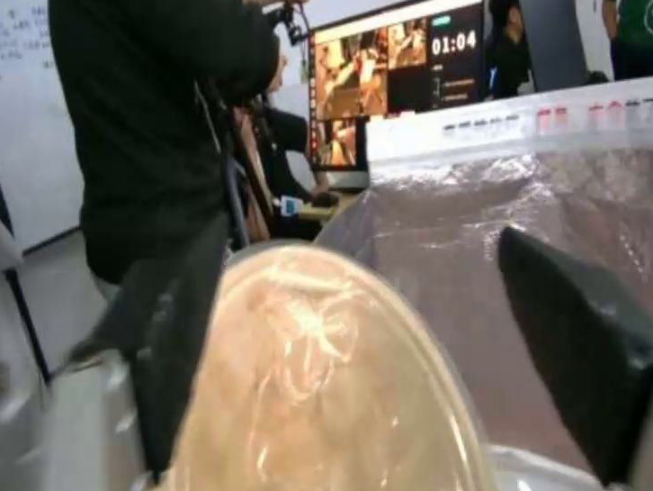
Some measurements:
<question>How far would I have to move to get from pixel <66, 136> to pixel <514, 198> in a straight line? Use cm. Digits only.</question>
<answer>221.2</answer>
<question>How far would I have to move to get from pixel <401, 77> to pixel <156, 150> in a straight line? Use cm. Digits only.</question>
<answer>77.9</answer>
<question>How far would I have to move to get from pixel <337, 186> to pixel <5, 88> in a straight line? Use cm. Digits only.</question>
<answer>144.5</answer>
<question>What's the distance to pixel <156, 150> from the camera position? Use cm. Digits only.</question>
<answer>88.8</answer>
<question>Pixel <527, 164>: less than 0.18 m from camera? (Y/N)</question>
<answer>N</answer>
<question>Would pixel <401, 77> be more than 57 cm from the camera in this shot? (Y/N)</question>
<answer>Y</answer>
